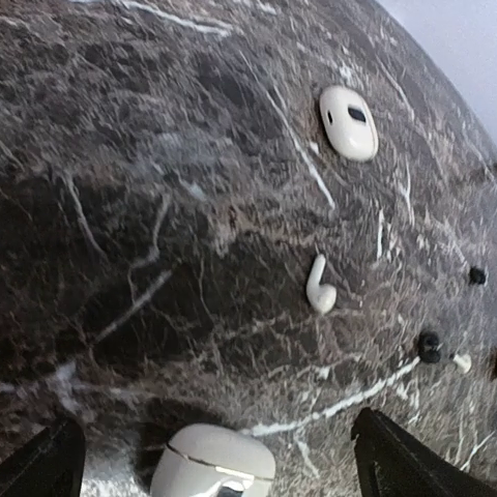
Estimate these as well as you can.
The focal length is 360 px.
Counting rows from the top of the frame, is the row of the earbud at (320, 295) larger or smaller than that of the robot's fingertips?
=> smaller
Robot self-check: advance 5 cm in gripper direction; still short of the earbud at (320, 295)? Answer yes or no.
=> yes
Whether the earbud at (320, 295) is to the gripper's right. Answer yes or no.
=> yes
